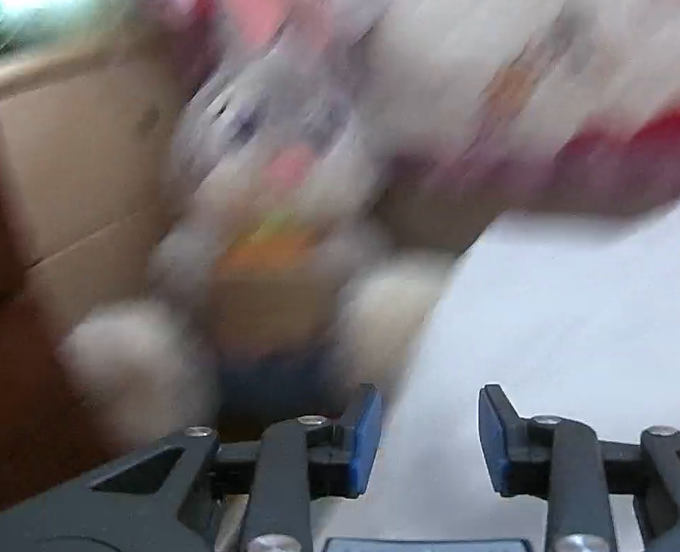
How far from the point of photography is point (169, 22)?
439 millimetres

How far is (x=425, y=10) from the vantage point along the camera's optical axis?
43.6cm

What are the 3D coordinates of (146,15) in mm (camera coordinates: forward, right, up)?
(432, -193, 246)

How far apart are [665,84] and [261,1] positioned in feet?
1.208

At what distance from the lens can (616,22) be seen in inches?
14.32

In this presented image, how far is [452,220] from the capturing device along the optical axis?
1.679ft

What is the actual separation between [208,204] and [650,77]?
383 millimetres

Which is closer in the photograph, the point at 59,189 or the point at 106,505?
the point at 106,505

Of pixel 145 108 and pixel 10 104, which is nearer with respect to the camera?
pixel 10 104

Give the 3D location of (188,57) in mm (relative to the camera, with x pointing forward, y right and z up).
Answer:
(436, -144, 198)

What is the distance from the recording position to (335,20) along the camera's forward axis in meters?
0.473

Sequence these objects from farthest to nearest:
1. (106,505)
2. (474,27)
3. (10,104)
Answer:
(474,27) > (10,104) > (106,505)

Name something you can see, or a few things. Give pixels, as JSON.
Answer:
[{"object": "white garment", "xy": [629, 331]}]

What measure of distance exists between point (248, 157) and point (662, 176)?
1.175ft

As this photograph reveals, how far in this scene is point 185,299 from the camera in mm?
396

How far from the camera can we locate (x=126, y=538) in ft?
0.218

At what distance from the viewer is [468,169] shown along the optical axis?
48.3 cm

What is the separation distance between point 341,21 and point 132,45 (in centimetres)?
20.5
